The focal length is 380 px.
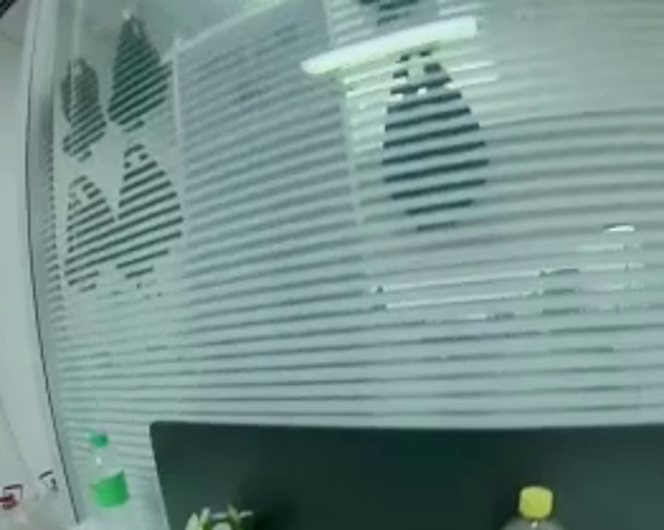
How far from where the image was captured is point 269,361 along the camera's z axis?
543 mm

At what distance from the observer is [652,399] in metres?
0.360

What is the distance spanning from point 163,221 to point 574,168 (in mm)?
623

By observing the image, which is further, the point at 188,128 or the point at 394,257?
the point at 188,128

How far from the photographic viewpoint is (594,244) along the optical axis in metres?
0.412

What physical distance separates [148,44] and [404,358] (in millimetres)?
777

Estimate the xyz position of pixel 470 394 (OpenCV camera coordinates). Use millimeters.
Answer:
(173, 153, 442)

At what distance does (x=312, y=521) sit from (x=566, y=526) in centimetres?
31.6

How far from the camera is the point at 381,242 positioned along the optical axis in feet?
1.671

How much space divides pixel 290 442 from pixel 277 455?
2.9 centimetres

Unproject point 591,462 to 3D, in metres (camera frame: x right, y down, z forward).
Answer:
(0.282, 0.193, 0.330)

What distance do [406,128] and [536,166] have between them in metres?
0.170

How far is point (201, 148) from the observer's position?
63.7 centimetres

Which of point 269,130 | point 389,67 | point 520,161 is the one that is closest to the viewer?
point 520,161

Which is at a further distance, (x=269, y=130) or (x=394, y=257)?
(x=269, y=130)

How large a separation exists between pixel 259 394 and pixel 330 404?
116 millimetres

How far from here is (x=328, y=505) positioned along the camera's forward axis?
0.426 metres

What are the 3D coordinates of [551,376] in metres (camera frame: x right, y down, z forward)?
(0.262, 0.121, 0.410)

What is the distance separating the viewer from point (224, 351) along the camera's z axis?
574 mm

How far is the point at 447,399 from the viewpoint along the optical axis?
1.476 ft

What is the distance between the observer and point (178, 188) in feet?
2.122

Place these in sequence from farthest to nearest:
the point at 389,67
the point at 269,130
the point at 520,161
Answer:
1. the point at 269,130
2. the point at 389,67
3. the point at 520,161
